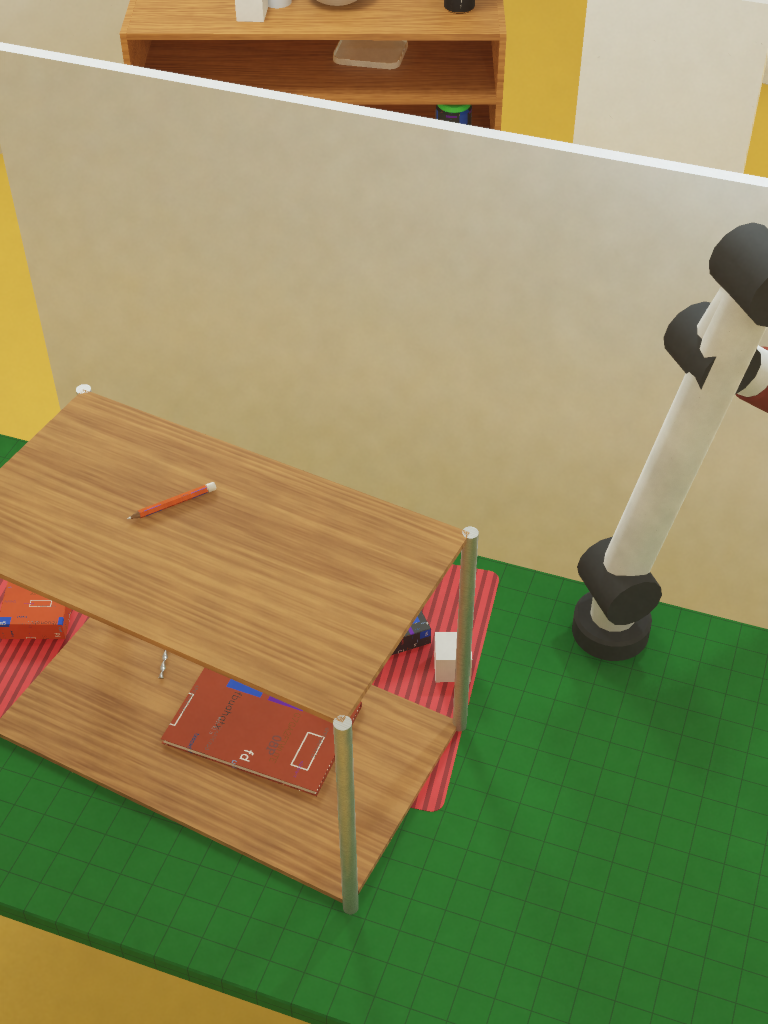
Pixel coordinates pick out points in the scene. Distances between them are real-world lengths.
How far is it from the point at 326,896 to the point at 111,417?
553 mm

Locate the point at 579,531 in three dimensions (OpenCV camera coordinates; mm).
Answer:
(302, 30, 2141)

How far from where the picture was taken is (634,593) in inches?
62.11

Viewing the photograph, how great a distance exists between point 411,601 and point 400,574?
0.116 ft

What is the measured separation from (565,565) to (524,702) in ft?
2.03

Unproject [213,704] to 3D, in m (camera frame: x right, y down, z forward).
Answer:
(-0.195, 0.221, 1.591)

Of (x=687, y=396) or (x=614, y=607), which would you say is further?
(x=614, y=607)

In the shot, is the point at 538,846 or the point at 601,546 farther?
the point at 601,546

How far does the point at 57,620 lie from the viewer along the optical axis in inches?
65.59

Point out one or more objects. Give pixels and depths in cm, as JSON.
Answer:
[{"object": "book", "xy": [254, 733], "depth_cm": 156.2}, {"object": "box", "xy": [31, 616], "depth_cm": 167.0}]

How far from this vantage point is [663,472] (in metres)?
1.48

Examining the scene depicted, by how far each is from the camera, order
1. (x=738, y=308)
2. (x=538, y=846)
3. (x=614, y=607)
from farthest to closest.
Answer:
(x=614, y=607) → (x=538, y=846) → (x=738, y=308)

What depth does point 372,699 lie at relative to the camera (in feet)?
5.27

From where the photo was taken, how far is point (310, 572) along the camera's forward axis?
132.5 centimetres

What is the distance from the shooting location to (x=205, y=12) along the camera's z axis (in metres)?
2.96

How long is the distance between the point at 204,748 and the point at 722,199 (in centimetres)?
89.2

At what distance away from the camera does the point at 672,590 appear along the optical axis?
215.9cm

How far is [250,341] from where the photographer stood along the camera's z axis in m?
2.10
